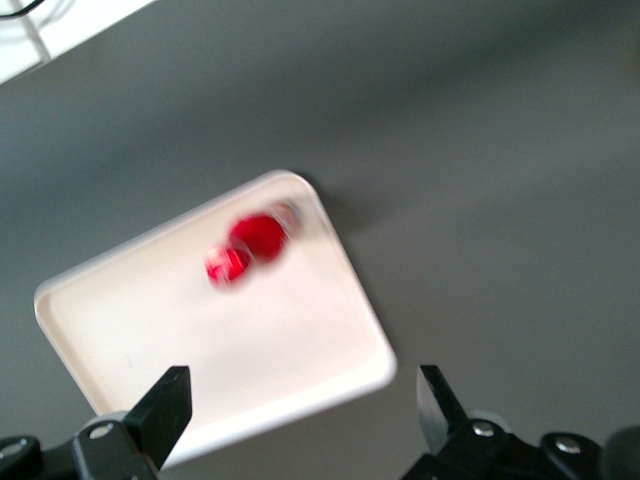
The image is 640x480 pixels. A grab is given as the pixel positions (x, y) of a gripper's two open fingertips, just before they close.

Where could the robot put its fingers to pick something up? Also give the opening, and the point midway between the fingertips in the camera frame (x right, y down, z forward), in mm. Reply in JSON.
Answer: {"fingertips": [[232, 220], [261, 280]], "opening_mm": 64, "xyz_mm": [-74, 10, 366]}

